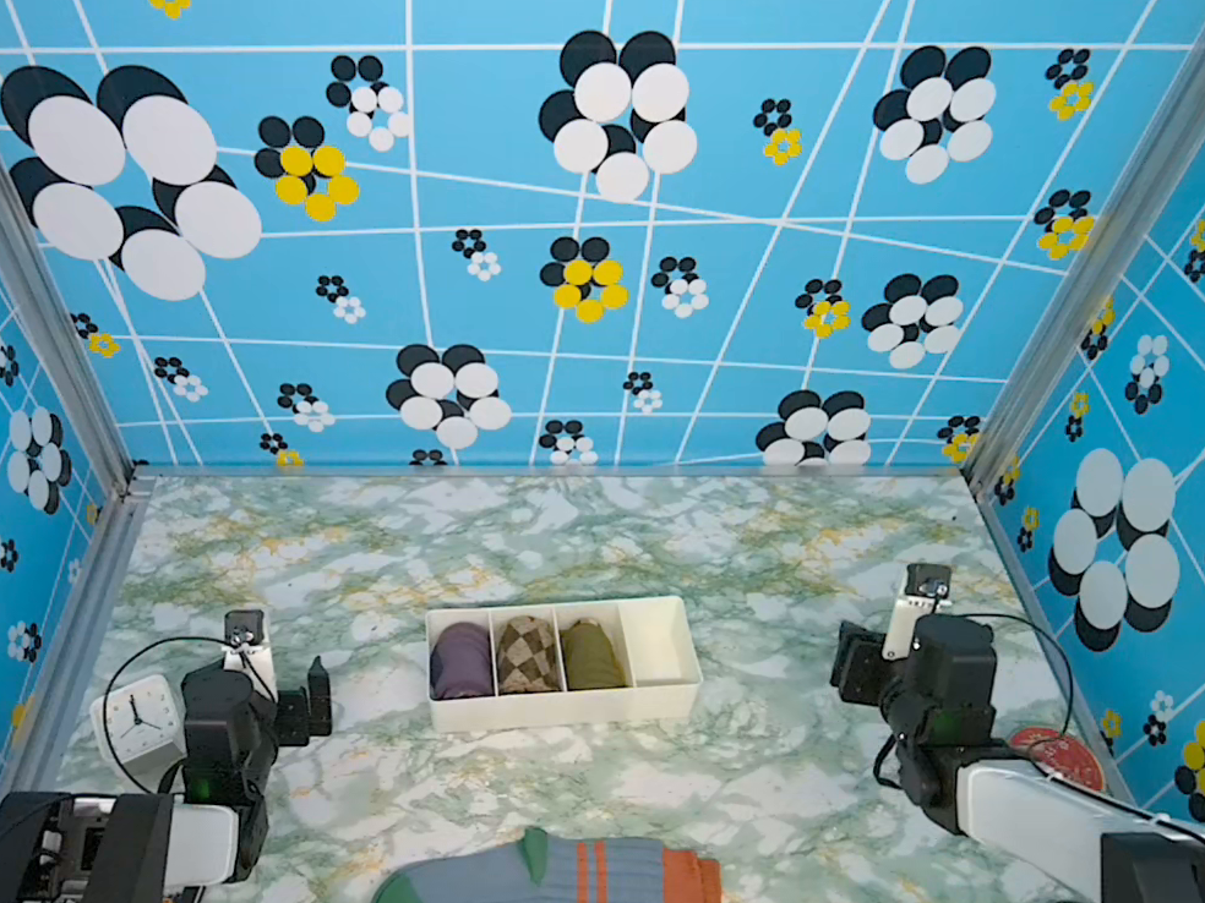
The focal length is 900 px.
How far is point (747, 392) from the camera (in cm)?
117.2
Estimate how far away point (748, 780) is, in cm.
94.7
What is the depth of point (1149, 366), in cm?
95.2
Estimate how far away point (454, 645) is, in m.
1.00
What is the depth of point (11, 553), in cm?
102.1
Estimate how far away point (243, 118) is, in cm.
90.3
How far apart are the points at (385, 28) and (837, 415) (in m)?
0.73
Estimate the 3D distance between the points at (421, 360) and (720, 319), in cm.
37.2
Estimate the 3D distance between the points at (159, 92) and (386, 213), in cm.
24.7
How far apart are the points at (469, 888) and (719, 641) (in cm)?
40.8
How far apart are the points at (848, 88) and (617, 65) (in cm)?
22.8
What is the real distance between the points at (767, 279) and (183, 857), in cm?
85.7
